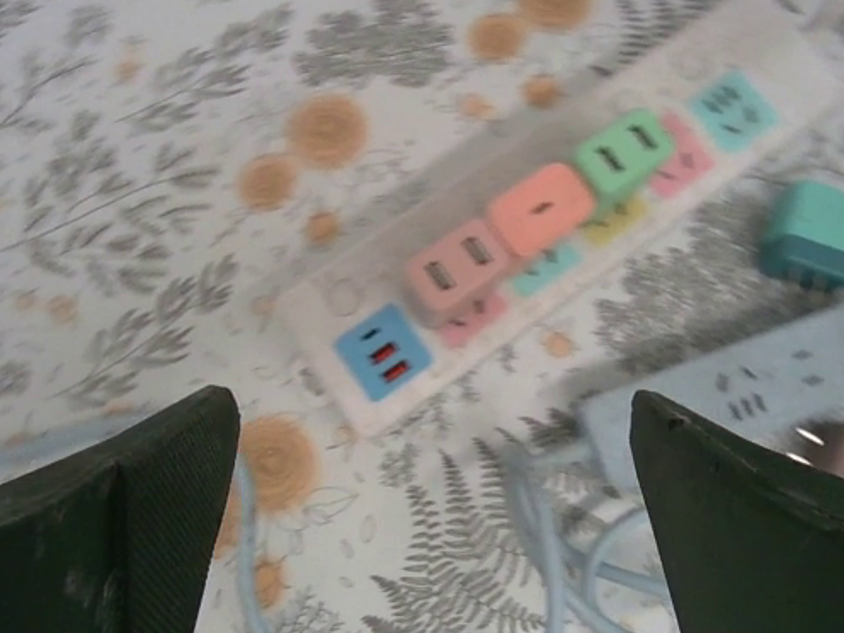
<question>Estimate depth: the power strip at (744,53).</question>
<answer>13.2 inches</answer>
<question>Whats the length of the power strip at (744,53)</question>
<answer>11.7 inches</answer>
